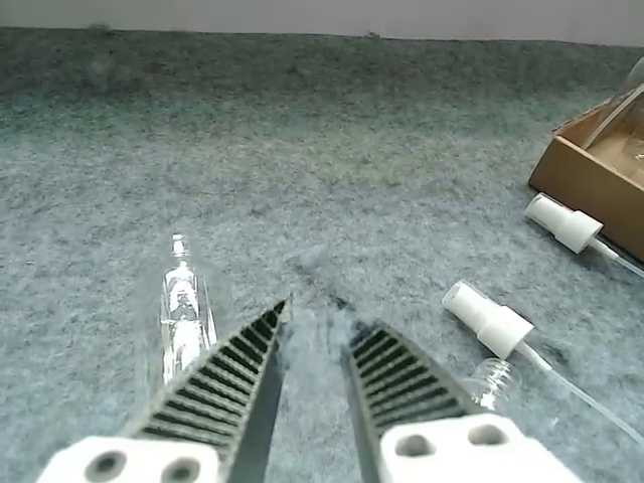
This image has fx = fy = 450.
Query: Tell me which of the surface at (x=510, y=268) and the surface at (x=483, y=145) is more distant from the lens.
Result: the surface at (x=483, y=145)
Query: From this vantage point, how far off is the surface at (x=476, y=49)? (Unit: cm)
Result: about 46.4cm
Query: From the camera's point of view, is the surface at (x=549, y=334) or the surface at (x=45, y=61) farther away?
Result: the surface at (x=45, y=61)
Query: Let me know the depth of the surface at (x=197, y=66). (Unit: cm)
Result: about 37.0cm
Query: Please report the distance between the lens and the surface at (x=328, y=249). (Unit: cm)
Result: about 26.1cm
